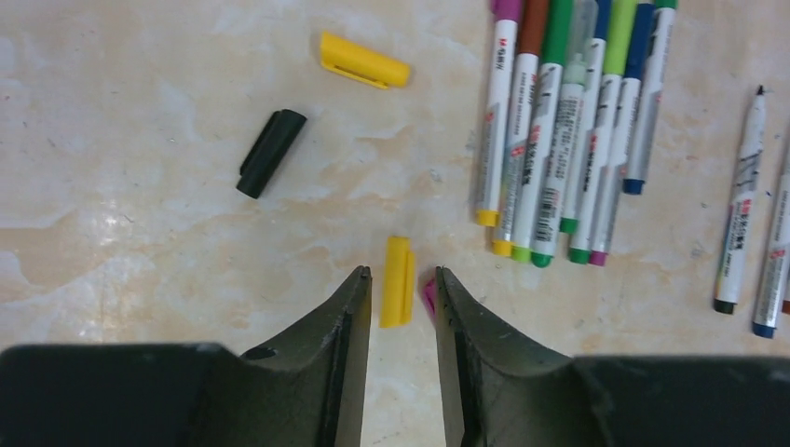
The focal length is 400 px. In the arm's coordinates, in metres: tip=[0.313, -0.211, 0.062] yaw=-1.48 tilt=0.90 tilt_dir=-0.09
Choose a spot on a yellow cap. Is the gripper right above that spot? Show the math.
Yellow cap: at (362, 61)
Where the gripper would land: (381, 265)
Error right in the picture ≈ -0.012 m
Error up in the picture ≈ 0.090 m
Picture right, in the arm's axes = (cos(yaw), sin(yaw)) = (cos(-1.48), sin(-1.48)) = (0.091, -0.996)
Picture up, in the arm's axes = (-sin(yaw), cos(yaw)) = (0.996, 0.091)
Move = error right * picture right + error up * picture up = -0.012 * (0.091, -0.996) + 0.090 * (0.996, 0.091) = (0.089, 0.020) m
Goal = tip + move = (0.313, -0.211) + (0.089, 0.020) = (0.402, -0.191) m
Length of the move = sqrt(0.089^2 + 0.020^2) = 0.091 m
Lined up (within 0.02 m)? 0.091 >= 0.02, so no
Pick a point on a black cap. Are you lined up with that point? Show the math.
Black cap: at (270, 153)
Where the gripper would land: (381, 265)
Error right in the picture ≈ -0.051 m
Error up in the picture ≈ 0.049 m
Picture right, in the arm's axes = (cos(yaw), sin(yaw)) = (cos(-1.48), sin(-1.48)) = (0.091, -0.996)
Picture up, in the arm's axes = (-sin(yaw), cos(yaw)) = (0.996, 0.091)
Move = error right * picture right + error up * picture up = -0.051 * (0.091, -0.996) + 0.049 * (0.996, 0.091) = (0.044, 0.055) m
Goal = tip + move = (0.313, -0.211) + (0.044, 0.055) = (0.357, -0.156) m
Length of the move = sqrt(0.044^2 + 0.055^2) = 0.070 m
Lined up (within 0.02 m)? 0.070 >= 0.02, so no
